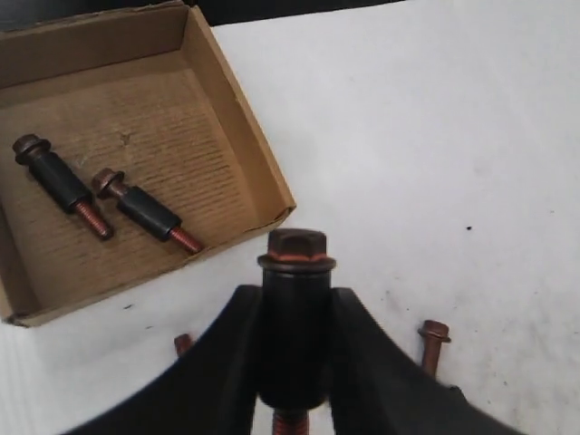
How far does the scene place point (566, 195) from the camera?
0.349 m

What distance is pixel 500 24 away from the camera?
0.398m

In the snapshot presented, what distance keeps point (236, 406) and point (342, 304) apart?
0.038m

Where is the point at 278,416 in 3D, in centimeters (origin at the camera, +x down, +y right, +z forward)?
(5.3, -0.3, 11.0)

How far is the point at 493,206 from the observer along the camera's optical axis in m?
0.329

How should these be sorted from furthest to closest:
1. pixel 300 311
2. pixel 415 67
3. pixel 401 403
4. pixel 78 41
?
pixel 415 67, pixel 78 41, pixel 300 311, pixel 401 403

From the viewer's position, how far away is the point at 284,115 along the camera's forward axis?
0.313m

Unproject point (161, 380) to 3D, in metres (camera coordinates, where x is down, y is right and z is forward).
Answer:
(0.029, -0.021, 0.073)

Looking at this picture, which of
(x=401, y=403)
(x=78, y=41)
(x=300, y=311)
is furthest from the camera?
(x=78, y=41)

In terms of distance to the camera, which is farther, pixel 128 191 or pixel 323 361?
pixel 128 191

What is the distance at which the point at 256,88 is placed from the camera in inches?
12.43

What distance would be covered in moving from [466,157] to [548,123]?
0.296 feet

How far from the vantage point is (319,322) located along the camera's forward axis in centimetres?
10.7

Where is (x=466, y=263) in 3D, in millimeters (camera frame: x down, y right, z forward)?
(45, 120, 307)

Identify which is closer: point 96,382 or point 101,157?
point 96,382

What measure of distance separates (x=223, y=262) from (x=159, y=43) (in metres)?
0.152

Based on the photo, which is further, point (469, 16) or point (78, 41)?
point (469, 16)

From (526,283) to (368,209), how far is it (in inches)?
4.81

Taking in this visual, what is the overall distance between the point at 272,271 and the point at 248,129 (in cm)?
16.6

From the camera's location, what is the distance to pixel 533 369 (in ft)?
0.960

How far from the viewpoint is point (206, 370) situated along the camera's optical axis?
7.6cm

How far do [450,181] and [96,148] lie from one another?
0.241 m

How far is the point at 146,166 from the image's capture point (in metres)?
0.276
